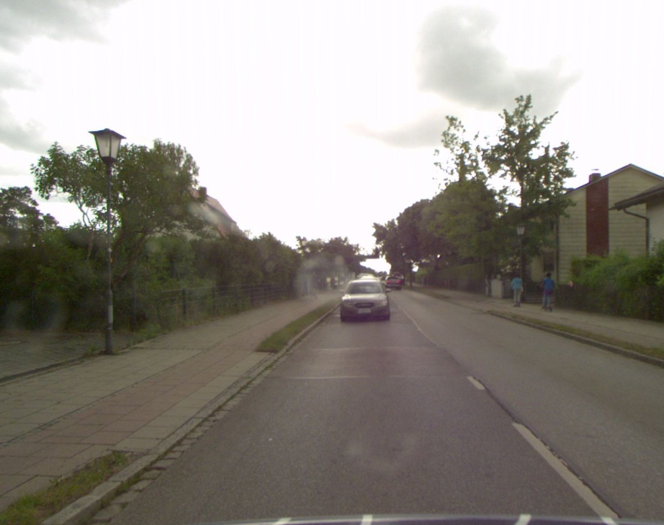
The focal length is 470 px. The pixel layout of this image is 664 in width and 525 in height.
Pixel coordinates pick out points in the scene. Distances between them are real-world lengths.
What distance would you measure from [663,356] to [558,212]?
82.4ft

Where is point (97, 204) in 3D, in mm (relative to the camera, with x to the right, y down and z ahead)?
(-5001, -1227, 10586)

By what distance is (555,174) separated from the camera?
3078cm

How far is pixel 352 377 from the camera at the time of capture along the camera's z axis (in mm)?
7648

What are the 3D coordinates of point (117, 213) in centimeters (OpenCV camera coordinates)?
(-469, -106, 1083)

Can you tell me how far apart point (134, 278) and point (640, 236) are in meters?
30.9

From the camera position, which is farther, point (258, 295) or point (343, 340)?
point (258, 295)

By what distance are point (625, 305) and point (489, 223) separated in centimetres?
1696

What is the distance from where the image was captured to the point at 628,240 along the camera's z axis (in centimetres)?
2972

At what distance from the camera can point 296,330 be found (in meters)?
13.1

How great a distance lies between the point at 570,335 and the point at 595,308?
5.93 metres

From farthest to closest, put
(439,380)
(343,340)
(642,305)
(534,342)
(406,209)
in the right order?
(406,209) > (642,305) > (343,340) > (534,342) > (439,380)

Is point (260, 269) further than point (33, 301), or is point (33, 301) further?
point (260, 269)

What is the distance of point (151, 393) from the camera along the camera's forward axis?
6814 mm

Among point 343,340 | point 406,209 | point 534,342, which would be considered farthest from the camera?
point 406,209

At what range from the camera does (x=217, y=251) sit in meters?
18.9

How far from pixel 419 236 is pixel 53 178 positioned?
5287cm

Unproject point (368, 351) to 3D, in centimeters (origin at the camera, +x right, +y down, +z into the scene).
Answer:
(85, 196, 1014)

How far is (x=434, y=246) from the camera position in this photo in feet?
185

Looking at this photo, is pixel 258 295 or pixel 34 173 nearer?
pixel 34 173

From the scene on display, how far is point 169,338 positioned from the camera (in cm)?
1193

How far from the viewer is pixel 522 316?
55.1ft

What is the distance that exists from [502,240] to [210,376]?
24.9 metres
